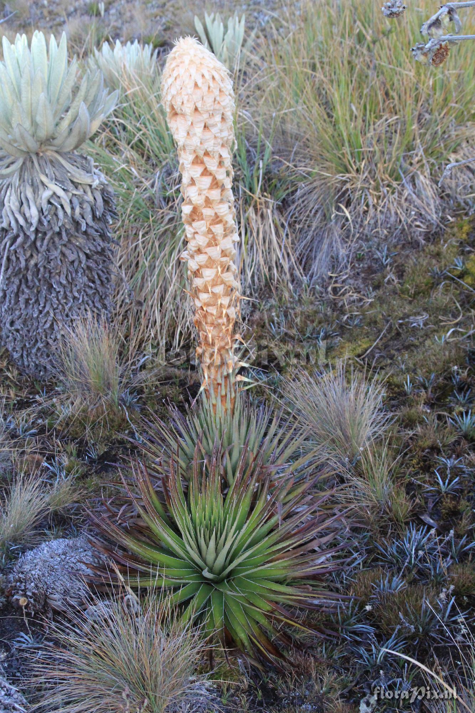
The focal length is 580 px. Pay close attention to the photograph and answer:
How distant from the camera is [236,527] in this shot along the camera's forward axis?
7.15 feet

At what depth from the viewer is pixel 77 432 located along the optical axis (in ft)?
10.9

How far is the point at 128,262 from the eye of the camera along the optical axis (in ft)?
13.8

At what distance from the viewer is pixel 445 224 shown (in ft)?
13.6

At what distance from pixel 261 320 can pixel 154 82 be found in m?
2.36

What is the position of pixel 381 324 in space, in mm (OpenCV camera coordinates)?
(939, -205, 3801)

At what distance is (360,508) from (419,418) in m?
0.71

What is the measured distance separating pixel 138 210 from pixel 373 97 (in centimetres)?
187

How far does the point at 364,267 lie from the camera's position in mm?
4113

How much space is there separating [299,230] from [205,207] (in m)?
2.44

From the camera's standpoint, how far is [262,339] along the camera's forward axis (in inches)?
152

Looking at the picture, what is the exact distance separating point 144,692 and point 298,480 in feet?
3.76

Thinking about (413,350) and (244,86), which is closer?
(413,350)

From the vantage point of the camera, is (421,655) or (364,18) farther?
(364,18)

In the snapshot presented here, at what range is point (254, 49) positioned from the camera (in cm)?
546

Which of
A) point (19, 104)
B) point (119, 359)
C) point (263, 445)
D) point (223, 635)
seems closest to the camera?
point (223, 635)

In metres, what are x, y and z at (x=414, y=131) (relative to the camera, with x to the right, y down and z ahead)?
(1.26, -1.60, 4.13)

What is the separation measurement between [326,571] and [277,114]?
345cm

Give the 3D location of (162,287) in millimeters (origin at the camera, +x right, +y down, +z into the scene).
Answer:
(-528, -489, 4121)

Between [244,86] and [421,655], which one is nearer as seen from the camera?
[421,655]

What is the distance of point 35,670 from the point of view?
2.07 metres

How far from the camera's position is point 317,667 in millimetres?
2107

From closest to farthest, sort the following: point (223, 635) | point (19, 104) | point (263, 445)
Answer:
point (223, 635) → point (263, 445) → point (19, 104)
